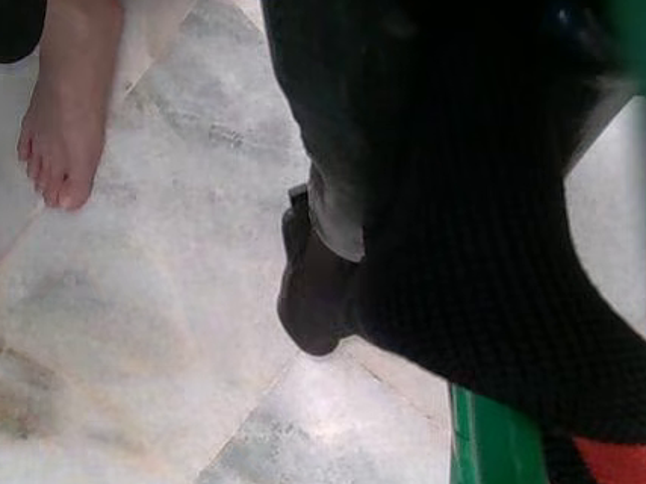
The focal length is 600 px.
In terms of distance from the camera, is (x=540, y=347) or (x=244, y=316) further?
(x=244, y=316)

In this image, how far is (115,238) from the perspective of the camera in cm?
64.2

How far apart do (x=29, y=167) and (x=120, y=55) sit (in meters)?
0.14

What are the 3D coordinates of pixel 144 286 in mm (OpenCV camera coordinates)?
(-182, 47, 634)

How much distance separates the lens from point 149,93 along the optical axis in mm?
615

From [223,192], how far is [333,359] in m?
0.20

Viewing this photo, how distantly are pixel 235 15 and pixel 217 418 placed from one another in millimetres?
407

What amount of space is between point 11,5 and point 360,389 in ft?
1.47

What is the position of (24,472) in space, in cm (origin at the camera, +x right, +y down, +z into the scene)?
(-31.8, 24.8, 65.2)

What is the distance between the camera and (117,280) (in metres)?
0.64

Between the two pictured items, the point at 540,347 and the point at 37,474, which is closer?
the point at 540,347

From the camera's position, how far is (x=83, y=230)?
2.120ft

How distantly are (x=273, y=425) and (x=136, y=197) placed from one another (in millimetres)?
275

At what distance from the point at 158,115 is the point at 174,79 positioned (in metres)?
0.04

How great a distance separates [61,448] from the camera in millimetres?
653

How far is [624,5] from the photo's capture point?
0.208 ft

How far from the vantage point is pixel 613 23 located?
68 mm

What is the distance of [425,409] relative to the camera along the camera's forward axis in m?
0.60

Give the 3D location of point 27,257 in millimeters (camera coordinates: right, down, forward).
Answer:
(-305, 18, 652)

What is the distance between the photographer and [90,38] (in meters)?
0.55
